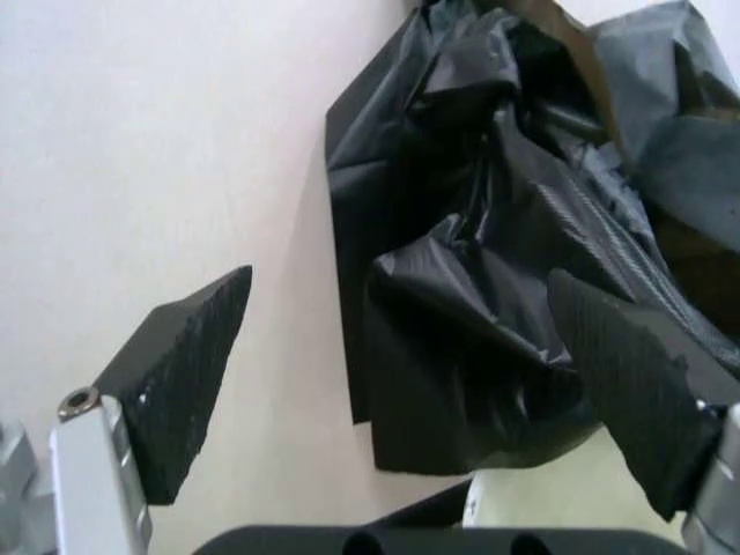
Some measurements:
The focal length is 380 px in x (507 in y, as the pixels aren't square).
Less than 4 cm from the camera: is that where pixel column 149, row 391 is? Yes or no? No
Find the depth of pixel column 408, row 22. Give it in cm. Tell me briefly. About 37.8 cm from the camera.
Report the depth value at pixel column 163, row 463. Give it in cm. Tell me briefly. 7.7 cm or so.
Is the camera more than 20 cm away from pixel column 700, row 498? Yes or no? No
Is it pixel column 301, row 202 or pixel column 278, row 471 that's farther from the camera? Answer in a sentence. I think pixel column 278, row 471.
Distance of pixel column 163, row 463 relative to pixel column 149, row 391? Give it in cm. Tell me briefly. Just about 1.3 cm.
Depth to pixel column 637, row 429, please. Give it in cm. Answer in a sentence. The depth is 8.5 cm.
